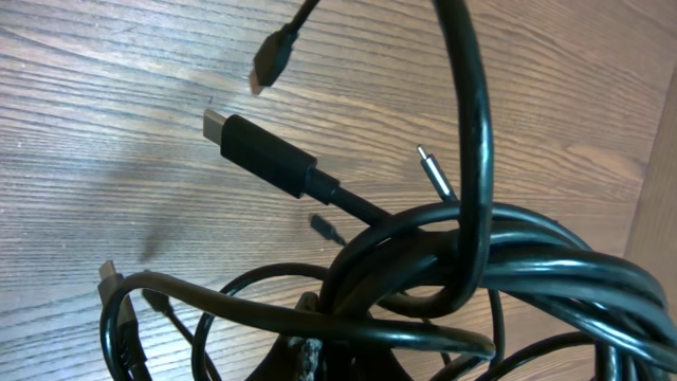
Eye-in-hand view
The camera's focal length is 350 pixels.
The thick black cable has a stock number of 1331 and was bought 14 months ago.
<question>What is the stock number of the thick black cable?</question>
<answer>The thick black cable's stock number is 1331.</answer>
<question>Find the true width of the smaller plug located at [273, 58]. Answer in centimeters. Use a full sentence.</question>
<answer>The width across the smaller plug located at [273, 58] works out to 2.2 cm.</answer>
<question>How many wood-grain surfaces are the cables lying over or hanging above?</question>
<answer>Just one</answer>
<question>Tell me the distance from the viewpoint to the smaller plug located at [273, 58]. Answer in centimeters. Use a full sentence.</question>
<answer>In this image, the depth of the smaller plug located at [273, 58] is roughly 27.1 cm.</answer>
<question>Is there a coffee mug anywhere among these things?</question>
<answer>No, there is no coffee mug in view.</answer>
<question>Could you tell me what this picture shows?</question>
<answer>A tangled bundle of black cables with several connectors hangs over a wood-grain surface.</answer>
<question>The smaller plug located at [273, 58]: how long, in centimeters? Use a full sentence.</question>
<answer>Along its longest axis, the smaller plug located at [273, 58] measures 6.2 cm.</answer>
